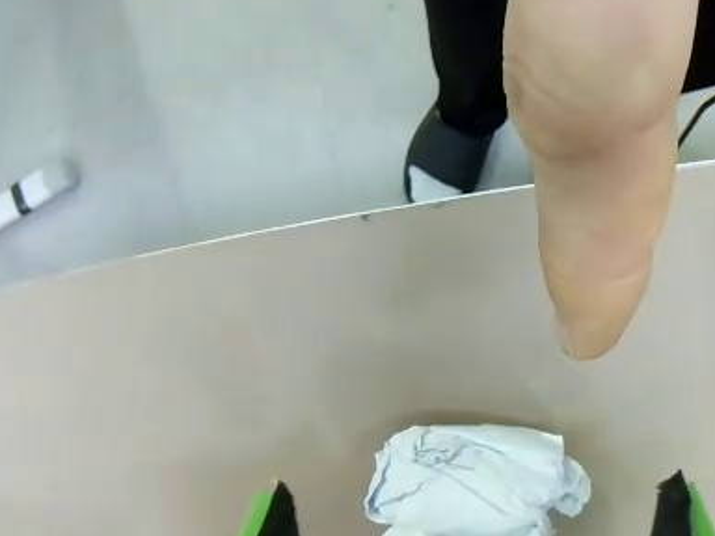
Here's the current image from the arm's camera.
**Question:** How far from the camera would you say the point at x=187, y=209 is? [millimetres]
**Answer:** 1086

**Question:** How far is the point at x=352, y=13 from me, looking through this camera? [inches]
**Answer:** 42

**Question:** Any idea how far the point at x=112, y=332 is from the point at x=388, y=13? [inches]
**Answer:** 39

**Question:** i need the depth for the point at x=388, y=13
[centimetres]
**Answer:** 107

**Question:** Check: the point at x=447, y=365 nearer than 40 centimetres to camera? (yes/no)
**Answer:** Yes.

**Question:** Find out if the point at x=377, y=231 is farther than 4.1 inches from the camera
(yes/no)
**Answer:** Yes.

